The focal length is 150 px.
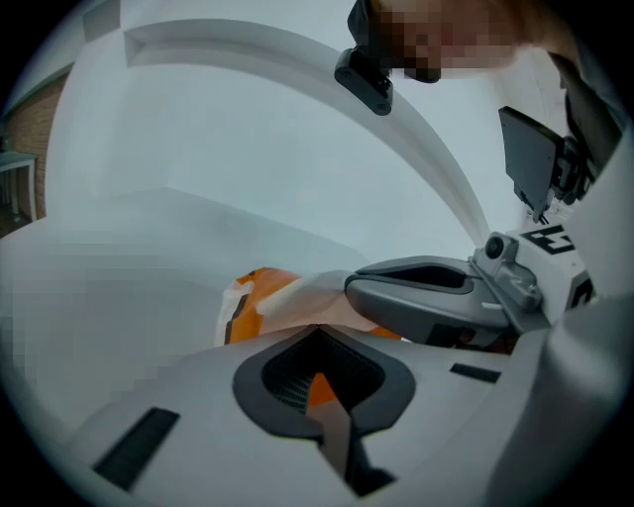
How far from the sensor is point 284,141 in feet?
1.770

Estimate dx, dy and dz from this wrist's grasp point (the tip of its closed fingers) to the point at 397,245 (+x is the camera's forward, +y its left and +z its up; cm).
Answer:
(82.6, -54.0, 10.6)

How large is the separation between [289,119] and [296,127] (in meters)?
0.046

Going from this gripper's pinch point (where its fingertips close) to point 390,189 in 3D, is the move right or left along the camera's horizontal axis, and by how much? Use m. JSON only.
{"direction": "right", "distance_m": 0.410}

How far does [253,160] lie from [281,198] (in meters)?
0.205

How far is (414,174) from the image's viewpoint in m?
0.749

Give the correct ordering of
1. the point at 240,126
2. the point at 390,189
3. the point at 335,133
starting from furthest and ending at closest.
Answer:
the point at 390,189 → the point at 335,133 → the point at 240,126

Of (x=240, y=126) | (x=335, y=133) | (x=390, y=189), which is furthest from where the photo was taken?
(x=390, y=189)

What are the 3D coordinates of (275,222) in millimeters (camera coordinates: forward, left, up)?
(659, 185, 139)

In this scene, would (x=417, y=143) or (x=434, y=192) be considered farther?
(x=434, y=192)

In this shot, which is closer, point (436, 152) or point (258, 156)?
point (258, 156)

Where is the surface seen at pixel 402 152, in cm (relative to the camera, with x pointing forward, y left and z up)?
(67.5, -48.2, 56.6)

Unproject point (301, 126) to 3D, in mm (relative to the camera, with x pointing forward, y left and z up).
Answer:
(527, 64, 544)

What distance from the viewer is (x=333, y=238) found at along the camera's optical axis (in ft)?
2.609

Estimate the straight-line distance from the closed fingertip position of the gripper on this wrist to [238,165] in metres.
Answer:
0.685

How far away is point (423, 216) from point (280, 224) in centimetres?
94.3

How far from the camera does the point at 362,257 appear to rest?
0.729 metres

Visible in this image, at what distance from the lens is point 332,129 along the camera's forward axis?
0.560m

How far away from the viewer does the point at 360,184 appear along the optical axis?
70.5 cm

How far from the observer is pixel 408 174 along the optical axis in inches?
29.16

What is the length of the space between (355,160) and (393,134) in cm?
29.4

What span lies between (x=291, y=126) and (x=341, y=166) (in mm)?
287

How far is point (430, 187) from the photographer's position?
0.815 m

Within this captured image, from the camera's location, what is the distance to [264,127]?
49.1 cm

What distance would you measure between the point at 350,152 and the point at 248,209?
546 mm

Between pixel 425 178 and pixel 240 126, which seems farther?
pixel 425 178
